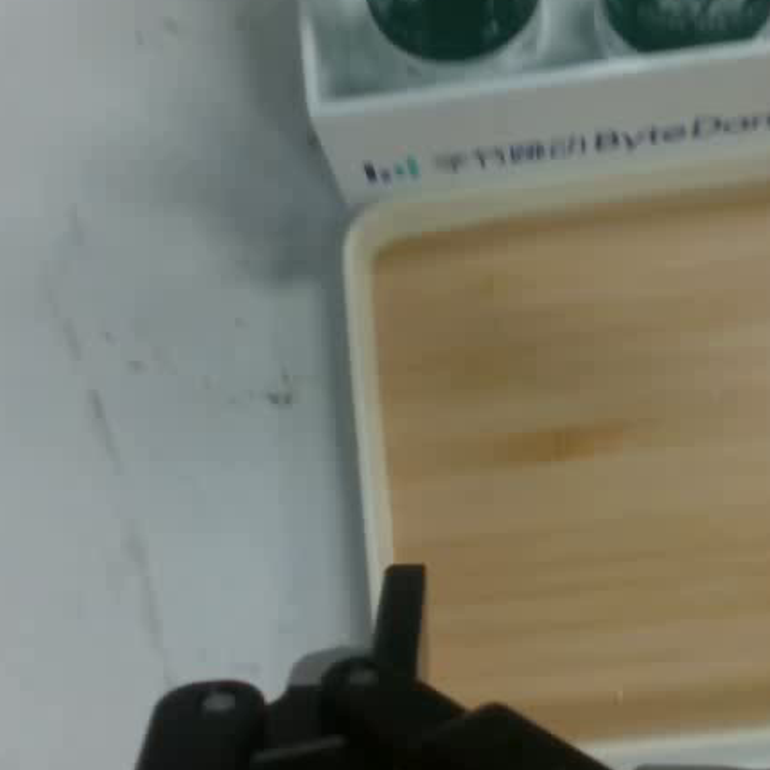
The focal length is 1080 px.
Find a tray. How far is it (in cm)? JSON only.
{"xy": [681, 413], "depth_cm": 36.5}
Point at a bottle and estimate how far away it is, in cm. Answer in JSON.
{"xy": [648, 13], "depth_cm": 33.8}
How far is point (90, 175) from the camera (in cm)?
40.5
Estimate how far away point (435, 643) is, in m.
0.35
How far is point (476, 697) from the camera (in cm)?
34.9
